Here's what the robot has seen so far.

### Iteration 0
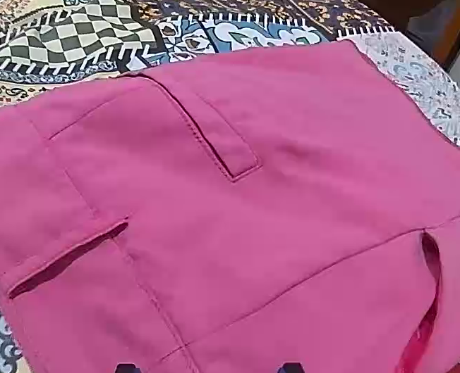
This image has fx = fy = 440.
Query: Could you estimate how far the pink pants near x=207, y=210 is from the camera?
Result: approximately 15.7 cm
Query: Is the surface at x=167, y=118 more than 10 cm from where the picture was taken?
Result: yes
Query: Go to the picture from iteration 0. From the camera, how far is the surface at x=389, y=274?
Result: approximately 14.1 cm
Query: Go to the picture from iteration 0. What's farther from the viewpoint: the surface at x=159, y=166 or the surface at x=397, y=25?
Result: the surface at x=397, y=25

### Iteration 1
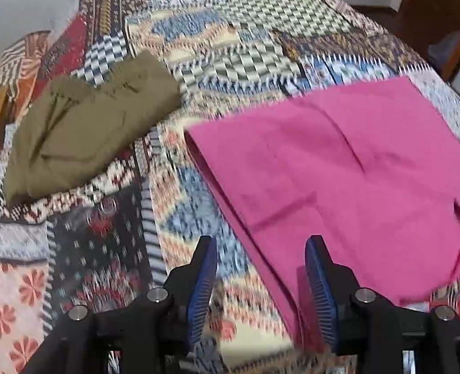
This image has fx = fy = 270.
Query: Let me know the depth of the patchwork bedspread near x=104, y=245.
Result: approximately 23.7 cm
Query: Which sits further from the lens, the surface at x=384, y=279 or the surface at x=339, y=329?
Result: the surface at x=384, y=279
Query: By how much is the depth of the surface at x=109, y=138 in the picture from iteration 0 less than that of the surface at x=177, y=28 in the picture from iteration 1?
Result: 22.7 cm
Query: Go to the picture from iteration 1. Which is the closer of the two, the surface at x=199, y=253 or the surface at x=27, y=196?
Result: the surface at x=199, y=253
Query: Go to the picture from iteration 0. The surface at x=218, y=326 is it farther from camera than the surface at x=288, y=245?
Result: no
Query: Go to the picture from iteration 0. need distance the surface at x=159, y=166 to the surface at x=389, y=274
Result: approximately 9.5 cm
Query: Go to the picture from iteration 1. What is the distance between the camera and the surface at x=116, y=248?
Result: approximately 22.4 cm
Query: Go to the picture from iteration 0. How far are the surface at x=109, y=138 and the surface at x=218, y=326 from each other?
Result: approximately 9.1 cm
